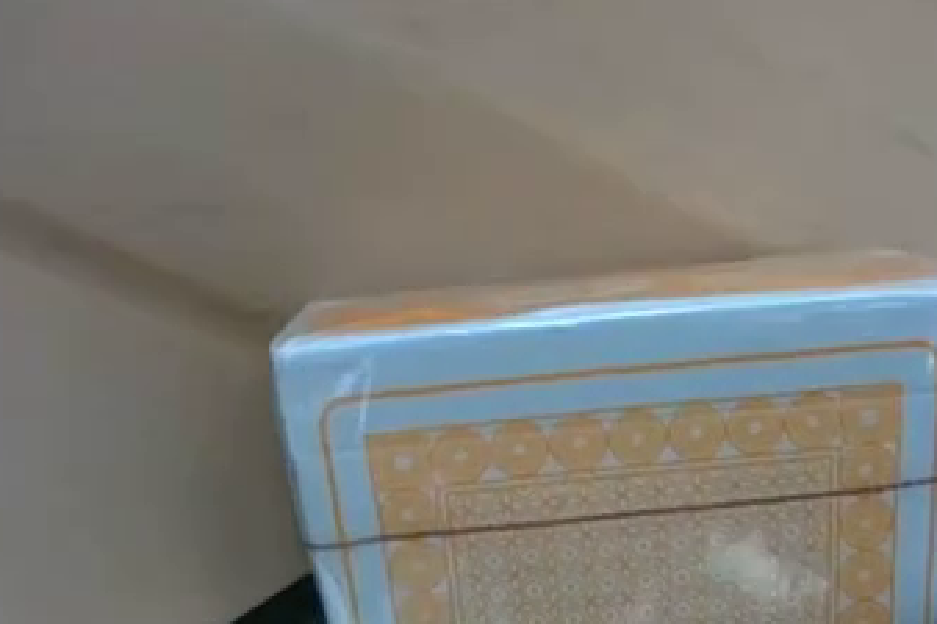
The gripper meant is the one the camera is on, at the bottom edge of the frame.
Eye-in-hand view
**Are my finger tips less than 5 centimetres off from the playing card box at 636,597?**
yes

